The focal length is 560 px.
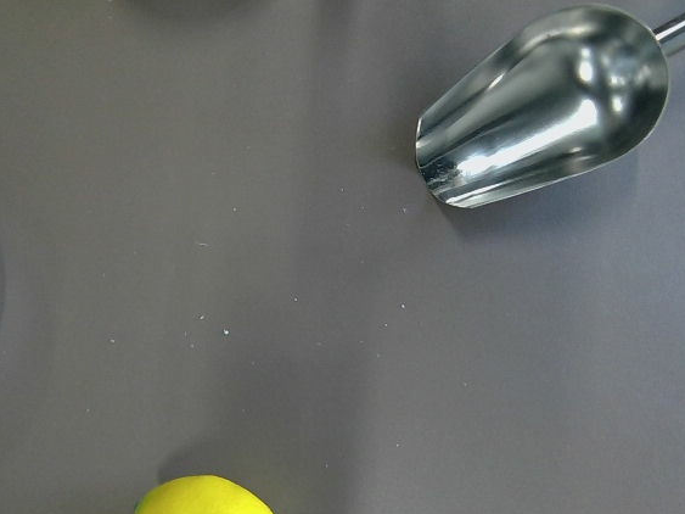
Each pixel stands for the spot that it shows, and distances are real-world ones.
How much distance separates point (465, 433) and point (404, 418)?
1.53 inches

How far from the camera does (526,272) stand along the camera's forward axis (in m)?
0.36

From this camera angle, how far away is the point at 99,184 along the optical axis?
398 millimetres

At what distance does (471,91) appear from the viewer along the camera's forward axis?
0.36m

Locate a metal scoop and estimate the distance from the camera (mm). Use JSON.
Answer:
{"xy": [542, 107], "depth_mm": 347}

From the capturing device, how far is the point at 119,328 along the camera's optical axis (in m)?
0.38

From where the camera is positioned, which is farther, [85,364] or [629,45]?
[85,364]

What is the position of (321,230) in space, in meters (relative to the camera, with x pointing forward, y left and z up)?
(0.379, 0.014, 0.018)

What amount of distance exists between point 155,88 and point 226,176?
8.6 cm

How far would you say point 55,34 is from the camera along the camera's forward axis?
41.5 cm

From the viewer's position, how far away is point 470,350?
360 millimetres

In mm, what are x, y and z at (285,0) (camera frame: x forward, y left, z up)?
(401, 41, 183)

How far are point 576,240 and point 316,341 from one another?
0.18 m

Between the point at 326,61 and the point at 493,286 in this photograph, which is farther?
the point at 326,61

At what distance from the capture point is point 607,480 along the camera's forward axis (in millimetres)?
344

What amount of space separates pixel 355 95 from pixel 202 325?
18.9 cm

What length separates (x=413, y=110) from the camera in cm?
38.3
